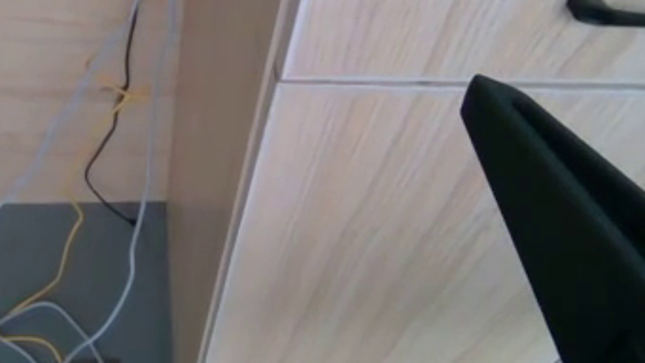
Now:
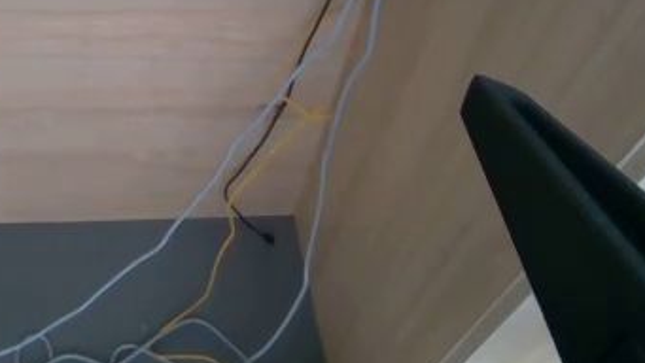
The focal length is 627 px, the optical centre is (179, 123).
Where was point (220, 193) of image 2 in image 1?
[77, 178]
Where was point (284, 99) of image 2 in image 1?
[122, 81]
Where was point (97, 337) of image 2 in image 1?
out of view
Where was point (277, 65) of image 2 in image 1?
[108, 46]
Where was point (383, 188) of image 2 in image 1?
[186, 169]
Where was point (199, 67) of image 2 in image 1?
[29, 47]
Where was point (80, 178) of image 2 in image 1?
out of view
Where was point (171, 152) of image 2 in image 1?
[23, 134]
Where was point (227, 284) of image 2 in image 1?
[84, 268]
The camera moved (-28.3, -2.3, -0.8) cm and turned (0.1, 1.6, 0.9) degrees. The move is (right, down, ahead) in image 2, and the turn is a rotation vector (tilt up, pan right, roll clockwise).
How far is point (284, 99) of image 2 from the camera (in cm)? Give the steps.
Match in image 1: (122, 81)
Lens distortion: small
Without the rotation = (122, 81) rotated by (-0.1, -1.6, -0.9) degrees = (104, 83)
Disparity in x = 104 - 284 = -180 px
Pixels from centre = 104 - 179 = -75 px
Depth = (focal length · move right - pixels from centre · move ahead) / disparity = (627 · (-28.3) - (-75) · (-0.8)) / (-180) = (-17744.1 - 60) / (-180) = -17804.1 / (-180) = 98.9 cm
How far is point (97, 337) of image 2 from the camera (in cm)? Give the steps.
Match in image 1: out of view, so can't triangulate
Depth by eye ≈ 105.1 cm
